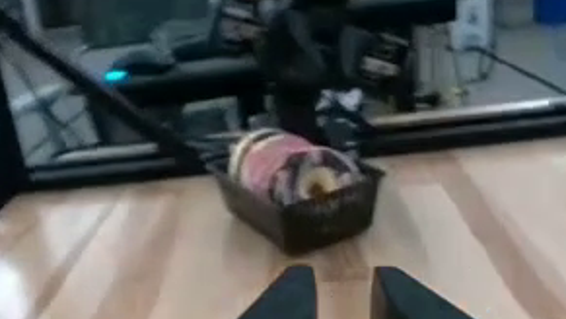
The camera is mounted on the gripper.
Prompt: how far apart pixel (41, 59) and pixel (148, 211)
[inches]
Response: 8.7 inches.

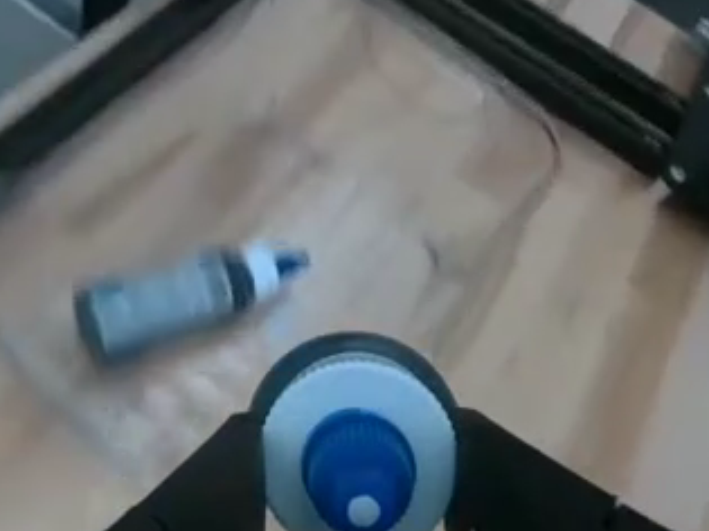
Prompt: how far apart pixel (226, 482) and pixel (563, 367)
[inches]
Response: 15.0 inches.

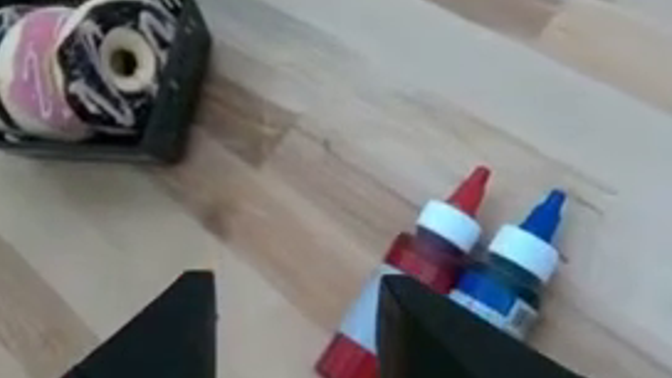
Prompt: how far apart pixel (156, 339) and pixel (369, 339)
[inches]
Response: 11.4 inches.

